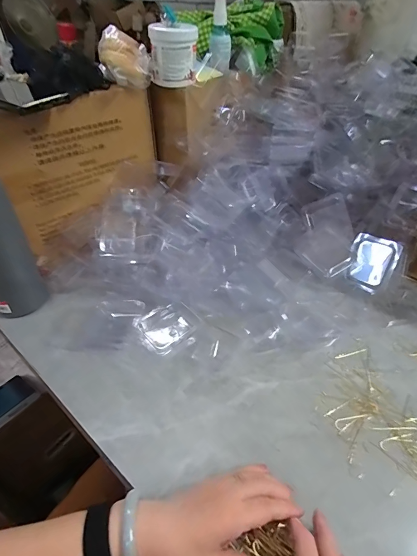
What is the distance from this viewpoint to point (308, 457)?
0.37m

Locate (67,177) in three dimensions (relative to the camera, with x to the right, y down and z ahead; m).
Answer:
(-0.242, -0.172, 0.568)

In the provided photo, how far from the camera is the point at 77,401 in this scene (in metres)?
0.43

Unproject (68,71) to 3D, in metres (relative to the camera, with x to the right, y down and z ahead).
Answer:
(-0.206, -0.302, 0.485)

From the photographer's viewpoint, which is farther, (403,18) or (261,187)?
(403,18)

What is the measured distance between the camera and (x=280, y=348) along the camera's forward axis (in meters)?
0.48

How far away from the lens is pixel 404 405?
1.378ft

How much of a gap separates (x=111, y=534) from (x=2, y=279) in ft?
1.25

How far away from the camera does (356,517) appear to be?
1.097ft

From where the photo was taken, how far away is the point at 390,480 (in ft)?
1.17

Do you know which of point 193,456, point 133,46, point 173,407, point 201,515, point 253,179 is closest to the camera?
point 201,515

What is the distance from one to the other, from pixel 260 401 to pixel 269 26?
66.6cm

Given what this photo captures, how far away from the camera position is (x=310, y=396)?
42.9 cm

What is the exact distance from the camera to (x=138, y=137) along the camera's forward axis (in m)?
0.61

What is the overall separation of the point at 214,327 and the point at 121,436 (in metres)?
0.20

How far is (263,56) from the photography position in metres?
0.66

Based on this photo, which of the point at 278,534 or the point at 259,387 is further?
the point at 259,387

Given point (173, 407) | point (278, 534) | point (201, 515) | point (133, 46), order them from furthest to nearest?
point (133, 46), point (173, 407), point (278, 534), point (201, 515)

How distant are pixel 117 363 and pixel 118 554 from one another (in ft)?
0.74

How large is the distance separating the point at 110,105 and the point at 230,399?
1.632ft

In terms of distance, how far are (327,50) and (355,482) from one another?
0.76 meters

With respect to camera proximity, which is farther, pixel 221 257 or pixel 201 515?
pixel 221 257

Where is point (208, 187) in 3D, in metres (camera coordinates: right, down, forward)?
(0.000, -0.155, 0.563)
